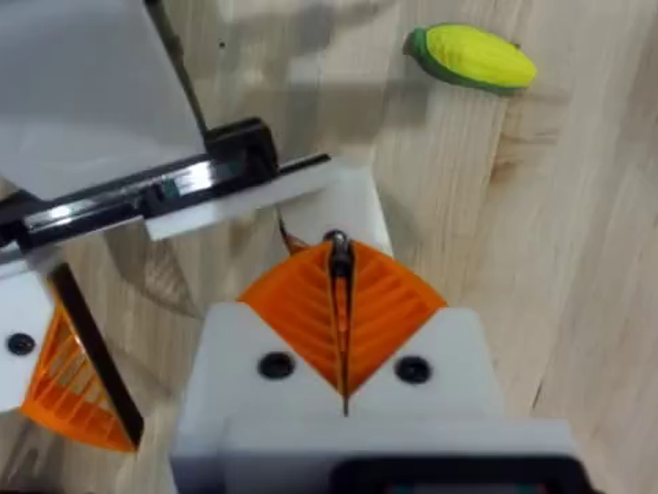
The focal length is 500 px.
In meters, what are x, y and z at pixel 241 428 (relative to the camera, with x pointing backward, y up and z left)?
(-0.103, -0.037, 0.018)

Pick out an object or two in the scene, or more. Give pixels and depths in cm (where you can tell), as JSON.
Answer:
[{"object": "yellow corn vegetable", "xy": [470, 58], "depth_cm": 32.7}, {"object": "dark screw", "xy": [337, 268]}]

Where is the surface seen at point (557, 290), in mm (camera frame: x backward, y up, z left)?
(-413, -36, -188)

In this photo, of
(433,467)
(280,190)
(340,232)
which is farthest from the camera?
(340,232)

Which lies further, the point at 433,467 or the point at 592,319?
the point at 592,319

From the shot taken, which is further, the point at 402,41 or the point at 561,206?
the point at 561,206

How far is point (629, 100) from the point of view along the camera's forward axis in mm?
374

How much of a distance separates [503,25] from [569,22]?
0.160ft

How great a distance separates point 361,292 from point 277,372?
1.74 inches

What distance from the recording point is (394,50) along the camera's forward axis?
350 millimetres

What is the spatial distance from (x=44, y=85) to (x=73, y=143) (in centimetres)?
2.7

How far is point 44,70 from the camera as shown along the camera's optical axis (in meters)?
0.108

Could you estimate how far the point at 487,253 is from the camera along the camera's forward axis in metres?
0.399

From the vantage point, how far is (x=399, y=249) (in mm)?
391

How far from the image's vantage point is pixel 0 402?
0.201 metres

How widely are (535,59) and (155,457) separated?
1.427 feet

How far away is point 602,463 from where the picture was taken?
0.467m

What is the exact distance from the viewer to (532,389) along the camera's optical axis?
43.8 cm
